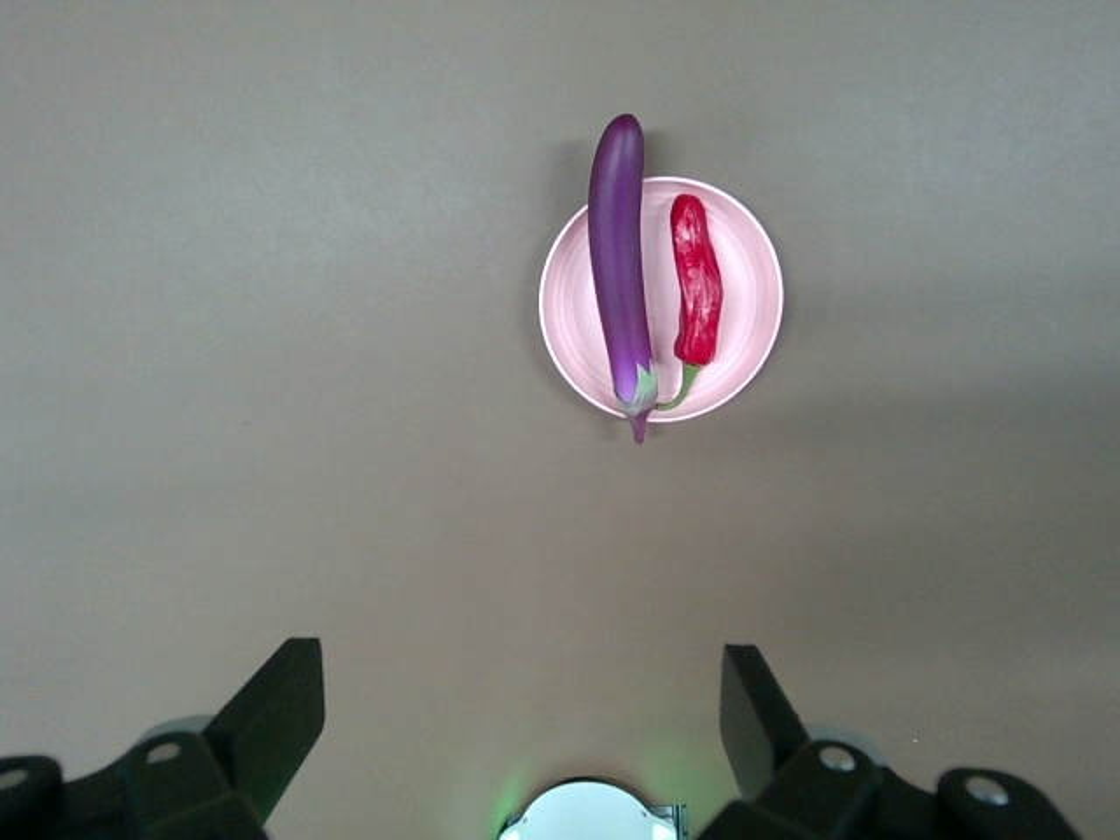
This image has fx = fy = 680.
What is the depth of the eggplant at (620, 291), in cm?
51.4
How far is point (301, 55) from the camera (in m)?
0.538
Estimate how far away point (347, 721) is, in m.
0.701
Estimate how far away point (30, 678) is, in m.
0.697
